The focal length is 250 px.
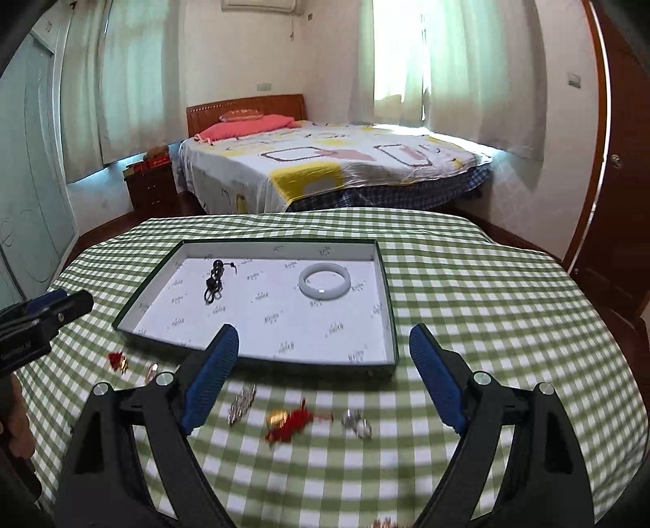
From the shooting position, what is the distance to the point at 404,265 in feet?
1.22

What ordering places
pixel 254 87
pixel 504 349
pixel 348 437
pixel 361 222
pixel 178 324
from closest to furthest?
pixel 348 437, pixel 504 349, pixel 178 324, pixel 361 222, pixel 254 87

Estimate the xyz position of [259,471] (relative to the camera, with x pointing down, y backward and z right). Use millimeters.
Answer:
(169, -144, -52)

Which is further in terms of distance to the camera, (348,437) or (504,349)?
(504,349)

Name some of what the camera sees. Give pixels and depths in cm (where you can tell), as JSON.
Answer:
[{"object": "red tassel charm", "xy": [289, 425], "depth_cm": 17.3}, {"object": "red-and-gold charm", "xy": [118, 362]}, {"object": "pale jade bangle", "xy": [324, 281]}, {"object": "black bead string", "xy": [214, 284]}, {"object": "shallow white-lined box", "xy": [260, 358], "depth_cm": 20.1}, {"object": "silver chain", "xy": [242, 404]}]

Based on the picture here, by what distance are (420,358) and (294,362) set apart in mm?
129

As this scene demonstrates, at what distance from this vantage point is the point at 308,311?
297mm

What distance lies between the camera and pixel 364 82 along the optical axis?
1.71m

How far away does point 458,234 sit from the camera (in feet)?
1.60

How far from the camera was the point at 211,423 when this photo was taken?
0.580 feet

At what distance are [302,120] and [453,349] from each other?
3.02m

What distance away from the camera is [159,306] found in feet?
0.98

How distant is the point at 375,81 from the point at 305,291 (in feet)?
6.68

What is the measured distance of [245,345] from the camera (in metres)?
0.26

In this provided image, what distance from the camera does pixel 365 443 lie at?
0.545 ft

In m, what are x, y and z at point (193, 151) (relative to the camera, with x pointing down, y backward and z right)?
(-0.764, -1.445, -0.904)

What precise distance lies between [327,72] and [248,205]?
7.513 ft

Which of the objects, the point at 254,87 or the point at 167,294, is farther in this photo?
the point at 254,87
